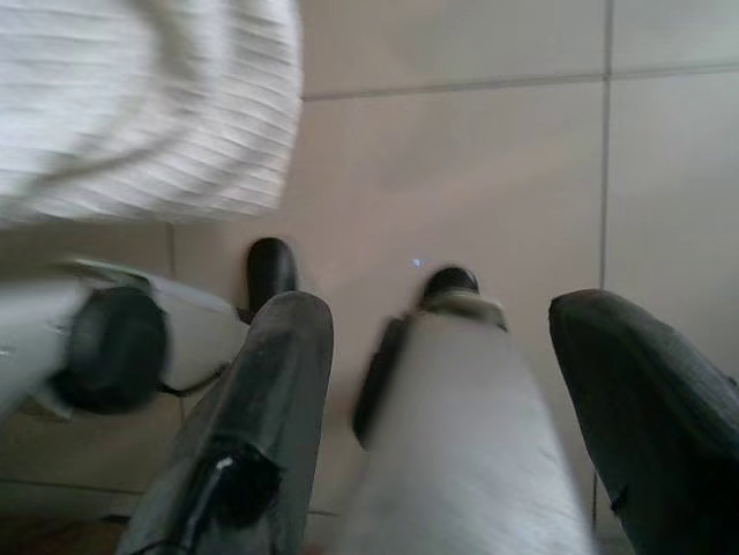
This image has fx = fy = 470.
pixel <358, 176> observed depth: 588 millimetres
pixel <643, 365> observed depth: 71 millimetres
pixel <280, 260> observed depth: 570 millimetres
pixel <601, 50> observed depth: 524 millimetres
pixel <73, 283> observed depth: 275 millimetres
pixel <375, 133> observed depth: 575 millimetres
